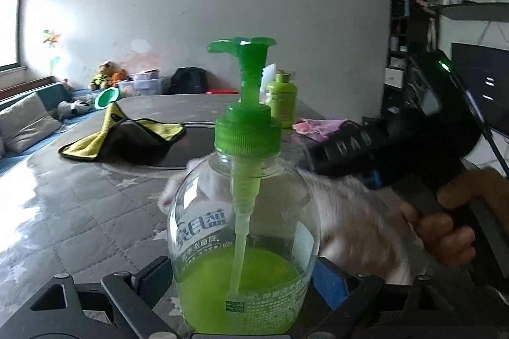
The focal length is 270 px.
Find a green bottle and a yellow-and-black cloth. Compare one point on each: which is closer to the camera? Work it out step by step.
Green bottle: at (281, 102), depth ≈ 56.1 cm
Yellow-and-black cloth: at (124, 142), depth ≈ 43.7 cm
Comparison: 43.7 < 56.1
Closer to the camera: yellow-and-black cloth
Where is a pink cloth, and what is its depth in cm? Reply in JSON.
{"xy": [318, 127], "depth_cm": 52.8}
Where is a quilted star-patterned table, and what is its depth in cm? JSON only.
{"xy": [58, 215], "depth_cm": 27.3}
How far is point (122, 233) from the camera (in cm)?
25.5
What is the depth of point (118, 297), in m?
0.077
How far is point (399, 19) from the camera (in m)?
2.028
